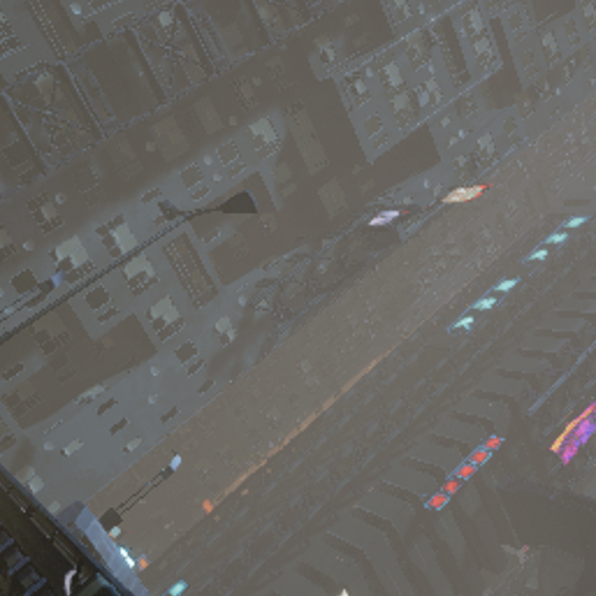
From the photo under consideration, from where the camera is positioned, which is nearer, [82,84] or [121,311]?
[82,84]

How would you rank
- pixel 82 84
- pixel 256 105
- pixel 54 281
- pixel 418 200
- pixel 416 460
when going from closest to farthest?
pixel 54 281 → pixel 82 84 → pixel 256 105 → pixel 418 200 → pixel 416 460

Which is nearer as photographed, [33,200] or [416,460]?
[33,200]

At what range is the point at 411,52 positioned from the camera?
51419 mm

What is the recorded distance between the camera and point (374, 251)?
169 ft

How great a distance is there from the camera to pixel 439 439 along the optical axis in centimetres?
5987

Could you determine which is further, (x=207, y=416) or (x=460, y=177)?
(x=207, y=416)

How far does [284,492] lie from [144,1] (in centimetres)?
3893

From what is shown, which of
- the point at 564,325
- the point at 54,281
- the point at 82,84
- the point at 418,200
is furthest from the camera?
the point at 564,325

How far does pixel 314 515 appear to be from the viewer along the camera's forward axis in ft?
188

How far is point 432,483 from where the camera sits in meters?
55.3

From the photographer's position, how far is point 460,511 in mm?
58205

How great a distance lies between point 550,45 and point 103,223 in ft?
132

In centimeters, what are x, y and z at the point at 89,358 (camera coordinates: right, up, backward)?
(-1349, -397, -4672)

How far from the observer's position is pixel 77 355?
46.3 m

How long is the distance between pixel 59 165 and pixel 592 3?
4875cm

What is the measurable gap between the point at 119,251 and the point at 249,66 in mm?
14586

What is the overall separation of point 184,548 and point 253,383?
73.5 ft

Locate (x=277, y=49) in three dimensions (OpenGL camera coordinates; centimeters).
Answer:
(-150, 1578, -4852)

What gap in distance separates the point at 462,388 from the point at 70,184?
124 ft

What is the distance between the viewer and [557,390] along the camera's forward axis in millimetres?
63315

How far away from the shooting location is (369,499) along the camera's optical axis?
56.1m

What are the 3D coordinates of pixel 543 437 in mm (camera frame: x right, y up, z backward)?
(19029, -11053, -58771)
